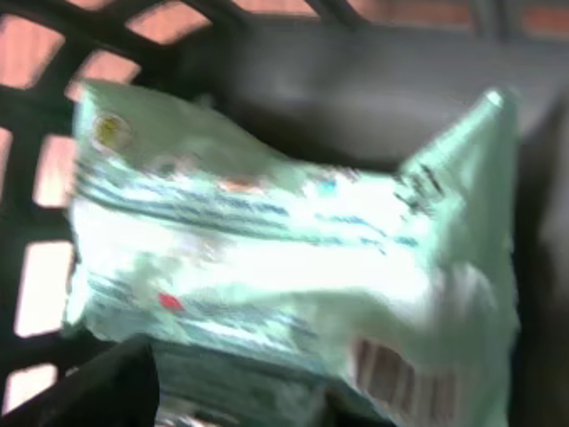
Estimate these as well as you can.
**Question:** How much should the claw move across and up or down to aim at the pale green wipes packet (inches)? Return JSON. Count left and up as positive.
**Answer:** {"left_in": 0.3, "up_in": 0.4}

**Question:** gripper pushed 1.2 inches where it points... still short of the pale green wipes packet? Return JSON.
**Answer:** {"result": false}

